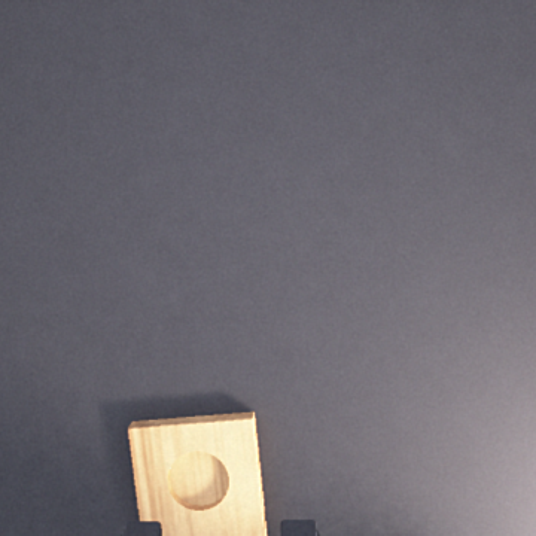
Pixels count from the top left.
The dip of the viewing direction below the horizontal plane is 83°.
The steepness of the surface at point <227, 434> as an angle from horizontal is 0°.
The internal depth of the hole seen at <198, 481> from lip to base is 0.5 centimeters.
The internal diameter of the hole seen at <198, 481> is 3.2 centimeters.
